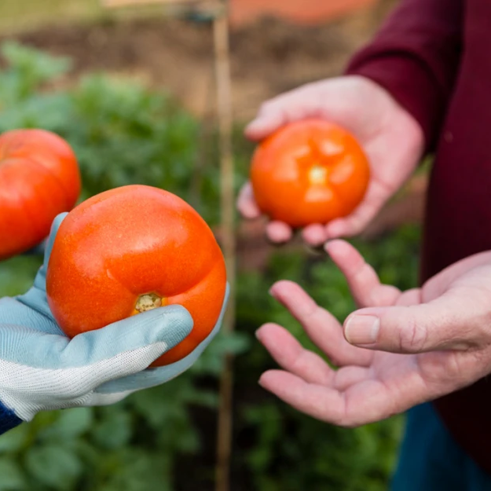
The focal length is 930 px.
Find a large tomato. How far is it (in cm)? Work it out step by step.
Location: (135, 263)
Endpoints: (49, 258), (225, 270)
Apparent size = sqrt((225 - 49)^2 + (270 - 258)^2) = 176 px
True size ≈ 10.4 cm
Depth = focal length * true size / apparent size = 930 * 10.4 / 176 = 55.0 cm
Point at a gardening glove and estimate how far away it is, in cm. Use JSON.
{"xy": [62, 359], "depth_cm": 52.2}
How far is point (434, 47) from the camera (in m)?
0.798
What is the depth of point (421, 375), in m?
0.590
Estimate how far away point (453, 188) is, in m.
0.702
